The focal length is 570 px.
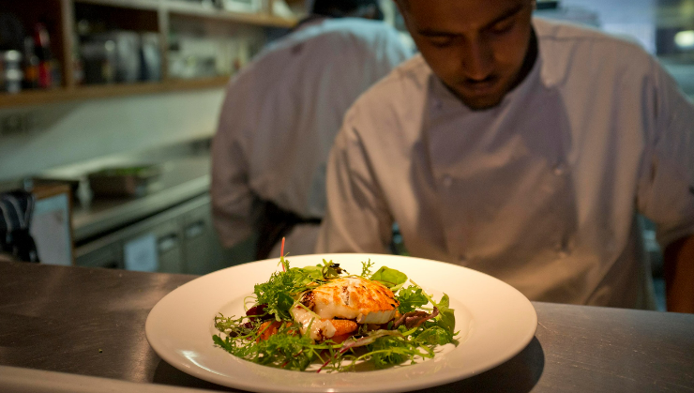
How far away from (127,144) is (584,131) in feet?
10.1

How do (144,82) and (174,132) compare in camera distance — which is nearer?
(144,82)

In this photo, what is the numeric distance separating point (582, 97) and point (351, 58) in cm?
128

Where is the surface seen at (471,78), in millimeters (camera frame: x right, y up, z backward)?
(275, 262, -1264)

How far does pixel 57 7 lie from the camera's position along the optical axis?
259 centimetres

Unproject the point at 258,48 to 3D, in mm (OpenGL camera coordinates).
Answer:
(-794, 1327, -5112)

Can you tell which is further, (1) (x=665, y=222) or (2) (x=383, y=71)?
(2) (x=383, y=71)

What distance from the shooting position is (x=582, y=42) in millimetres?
1508

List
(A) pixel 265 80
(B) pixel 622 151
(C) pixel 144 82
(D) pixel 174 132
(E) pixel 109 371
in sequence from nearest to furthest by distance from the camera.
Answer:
(E) pixel 109 371
(B) pixel 622 151
(A) pixel 265 80
(C) pixel 144 82
(D) pixel 174 132

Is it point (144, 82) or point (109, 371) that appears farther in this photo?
point (144, 82)

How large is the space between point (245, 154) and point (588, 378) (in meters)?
2.27

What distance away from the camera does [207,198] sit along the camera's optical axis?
11.2 ft

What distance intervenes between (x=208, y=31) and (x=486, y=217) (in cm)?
366

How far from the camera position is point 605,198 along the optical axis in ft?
4.74

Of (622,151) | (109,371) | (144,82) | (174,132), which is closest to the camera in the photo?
(109,371)

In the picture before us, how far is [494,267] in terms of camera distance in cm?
153

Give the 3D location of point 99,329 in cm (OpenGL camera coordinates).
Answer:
(-30, -16, -69)

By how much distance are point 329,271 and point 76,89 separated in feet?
8.11

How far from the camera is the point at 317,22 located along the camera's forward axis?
2691 mm

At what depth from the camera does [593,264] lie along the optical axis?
4.74ft

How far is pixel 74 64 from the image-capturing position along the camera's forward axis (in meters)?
2.80

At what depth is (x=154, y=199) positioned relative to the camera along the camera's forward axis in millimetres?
2938

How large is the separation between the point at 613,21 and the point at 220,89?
312 centimetres
